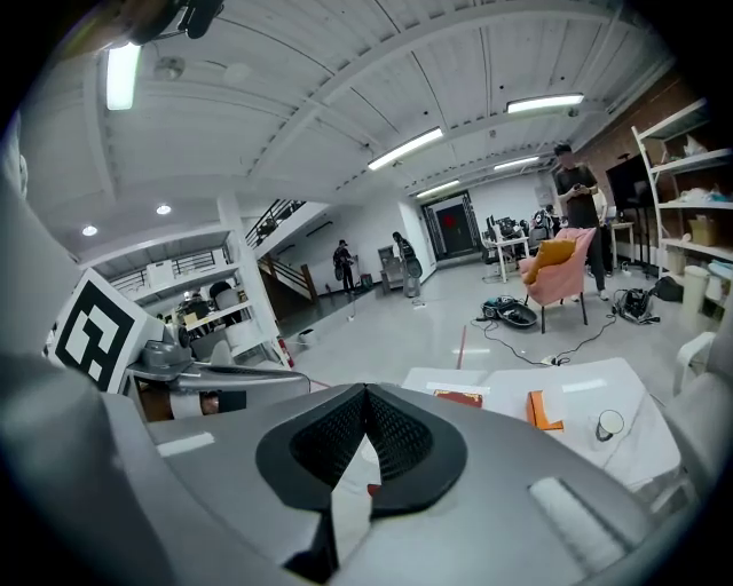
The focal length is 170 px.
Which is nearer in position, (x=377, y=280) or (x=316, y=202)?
(x=316, y=202)

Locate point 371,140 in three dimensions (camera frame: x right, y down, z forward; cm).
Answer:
(7.9, -225.2, 196.2)

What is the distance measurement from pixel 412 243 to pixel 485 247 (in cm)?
205.3

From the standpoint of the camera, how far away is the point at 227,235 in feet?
5.356

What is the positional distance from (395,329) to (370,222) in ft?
11.248

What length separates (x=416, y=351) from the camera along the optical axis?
172.6cm

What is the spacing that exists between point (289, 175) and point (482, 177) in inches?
212.27

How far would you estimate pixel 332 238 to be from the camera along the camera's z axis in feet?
17.349

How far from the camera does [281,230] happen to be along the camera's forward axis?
491.5 cm

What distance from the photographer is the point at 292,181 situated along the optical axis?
271.5 centimetres

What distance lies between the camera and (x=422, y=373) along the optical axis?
779 millimetres

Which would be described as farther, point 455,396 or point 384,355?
point 384,355

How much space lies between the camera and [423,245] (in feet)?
17.463

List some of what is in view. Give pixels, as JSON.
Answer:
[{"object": "book", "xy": [458, 400]}, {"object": "table", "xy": [578, 388]}, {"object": "orange box", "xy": [541, 411]}]

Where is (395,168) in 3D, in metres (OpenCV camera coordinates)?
(0.663, -2.910, 3.335)

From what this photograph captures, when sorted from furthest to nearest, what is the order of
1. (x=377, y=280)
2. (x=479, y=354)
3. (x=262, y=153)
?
1. (x=377, y=280)
2. (x=262, y=153)
3. (x=479, y=354)

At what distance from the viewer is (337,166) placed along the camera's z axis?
2.696 meters

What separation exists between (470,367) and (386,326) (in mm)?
1505
